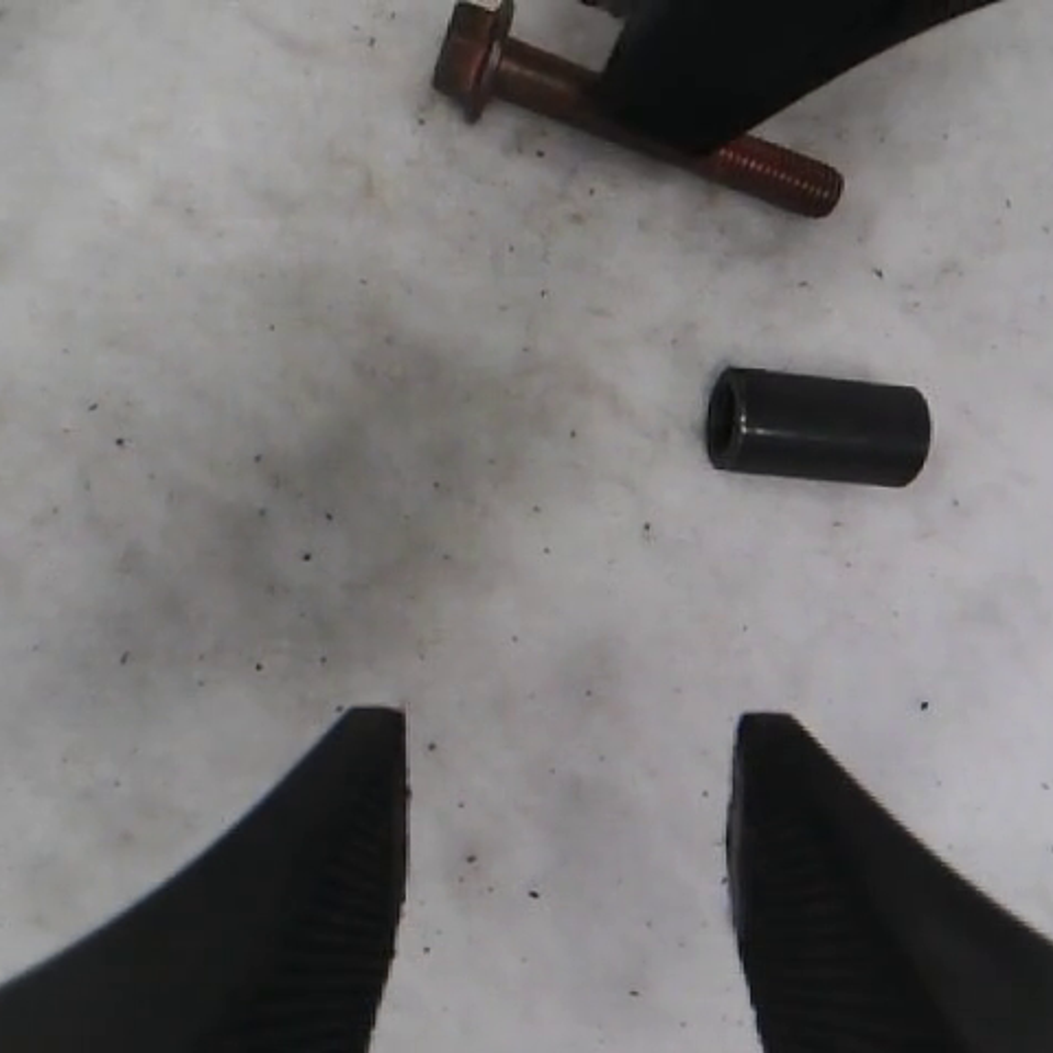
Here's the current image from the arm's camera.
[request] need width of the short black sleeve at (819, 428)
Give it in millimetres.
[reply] 17
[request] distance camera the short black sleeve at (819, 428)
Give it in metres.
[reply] 0.18
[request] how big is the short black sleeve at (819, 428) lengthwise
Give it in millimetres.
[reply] 37
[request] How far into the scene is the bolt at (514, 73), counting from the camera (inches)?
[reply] 7
